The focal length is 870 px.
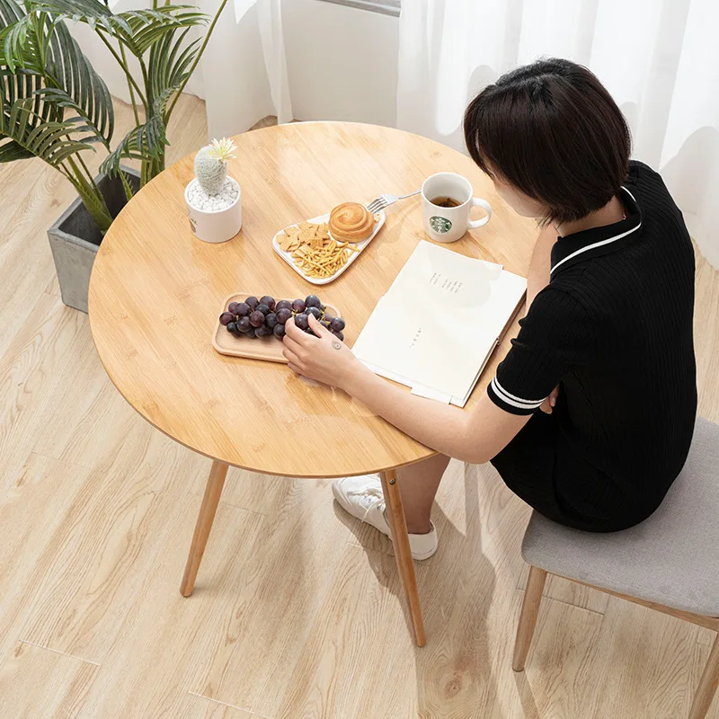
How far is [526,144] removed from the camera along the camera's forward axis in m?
1.14

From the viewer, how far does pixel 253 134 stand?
5.76ft

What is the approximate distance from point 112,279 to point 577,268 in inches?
30.9

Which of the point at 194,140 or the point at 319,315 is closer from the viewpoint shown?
the point at 319,315

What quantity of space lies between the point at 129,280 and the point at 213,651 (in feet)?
2.75

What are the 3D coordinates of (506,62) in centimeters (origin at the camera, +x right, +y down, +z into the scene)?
(40, -81, 237)

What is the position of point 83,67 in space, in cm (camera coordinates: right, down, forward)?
(-59, -63, 186)

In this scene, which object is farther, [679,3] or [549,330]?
[679,3]

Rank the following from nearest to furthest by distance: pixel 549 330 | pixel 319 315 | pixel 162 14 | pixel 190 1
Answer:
pixel 549 330 < pixel 319 315 < pixel 162 14 < pixel 190 1

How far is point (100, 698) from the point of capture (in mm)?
1786

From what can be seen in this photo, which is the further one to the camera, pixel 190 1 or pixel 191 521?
pixel 190 1

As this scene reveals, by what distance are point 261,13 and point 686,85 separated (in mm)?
1195

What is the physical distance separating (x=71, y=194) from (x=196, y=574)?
1.32 meters

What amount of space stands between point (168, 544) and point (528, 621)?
32.5 inches

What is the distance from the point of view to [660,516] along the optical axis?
148 cm

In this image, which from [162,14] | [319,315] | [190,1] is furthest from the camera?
[190,1]

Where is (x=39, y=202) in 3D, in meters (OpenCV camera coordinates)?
(-0.96, -0.47, 2.61)

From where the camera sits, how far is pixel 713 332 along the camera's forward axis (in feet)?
7.76

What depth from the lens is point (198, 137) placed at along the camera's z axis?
283 cm

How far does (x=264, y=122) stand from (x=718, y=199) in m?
1.44

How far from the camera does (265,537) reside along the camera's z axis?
2012 mm

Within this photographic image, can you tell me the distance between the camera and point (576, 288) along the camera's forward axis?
3.88 feet

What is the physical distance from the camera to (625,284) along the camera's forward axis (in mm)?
1201
